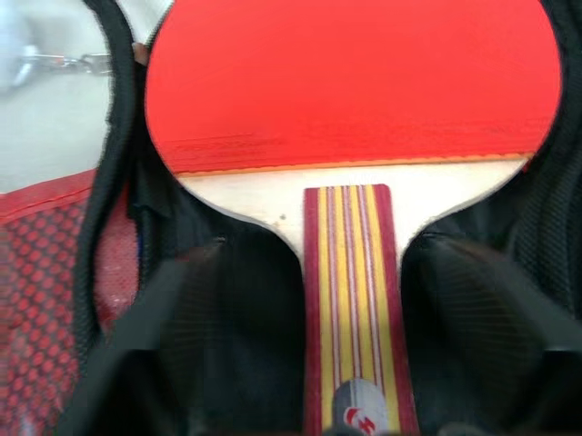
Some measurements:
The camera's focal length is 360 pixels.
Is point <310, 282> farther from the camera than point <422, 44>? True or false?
False.
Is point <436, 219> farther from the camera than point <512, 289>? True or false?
True.
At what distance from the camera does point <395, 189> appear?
105 mm.
